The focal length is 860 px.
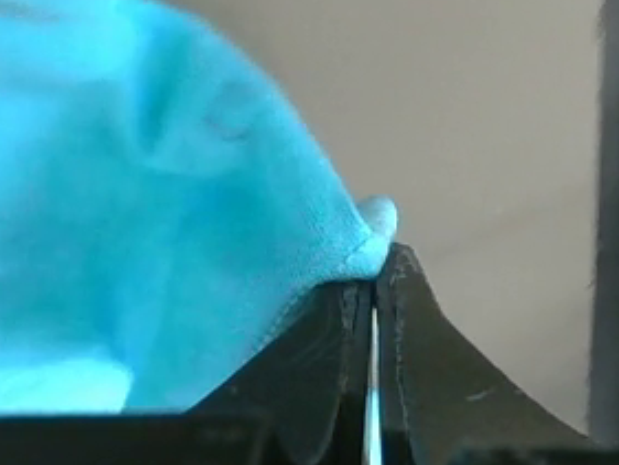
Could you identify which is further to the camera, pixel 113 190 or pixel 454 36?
pixel 454 36

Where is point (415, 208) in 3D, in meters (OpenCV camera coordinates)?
(0.028, -0.006, 0.223)

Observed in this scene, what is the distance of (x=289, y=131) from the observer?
0.504 feet

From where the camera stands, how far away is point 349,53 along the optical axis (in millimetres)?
184

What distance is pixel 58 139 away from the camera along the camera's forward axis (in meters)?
0.16

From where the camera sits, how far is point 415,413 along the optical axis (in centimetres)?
8.0

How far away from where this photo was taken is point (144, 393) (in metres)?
0.18

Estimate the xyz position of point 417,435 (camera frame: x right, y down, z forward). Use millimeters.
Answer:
(9, 17, 73)

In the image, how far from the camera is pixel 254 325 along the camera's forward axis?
0.15 m

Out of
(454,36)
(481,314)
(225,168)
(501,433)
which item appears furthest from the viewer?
(481,314)

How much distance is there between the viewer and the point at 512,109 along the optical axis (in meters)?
0.21

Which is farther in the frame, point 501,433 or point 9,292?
point 9,292

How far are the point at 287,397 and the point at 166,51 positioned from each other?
3.65 inches

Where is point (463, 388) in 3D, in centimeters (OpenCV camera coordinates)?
(1.5, 1.5, 8.6)

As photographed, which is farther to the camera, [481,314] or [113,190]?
[481,314]

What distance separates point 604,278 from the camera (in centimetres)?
28.4

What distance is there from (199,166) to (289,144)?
0.02 m

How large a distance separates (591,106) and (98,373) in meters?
0.14

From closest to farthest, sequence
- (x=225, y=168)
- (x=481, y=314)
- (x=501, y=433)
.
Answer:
(x=501, y=433) → (x=225, y=168) → (x=481, y=314)

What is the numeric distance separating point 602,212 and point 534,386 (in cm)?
7.8

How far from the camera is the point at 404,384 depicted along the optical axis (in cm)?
8.8

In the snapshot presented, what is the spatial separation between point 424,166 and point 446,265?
0.132ft

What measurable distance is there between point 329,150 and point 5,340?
8.0 cm
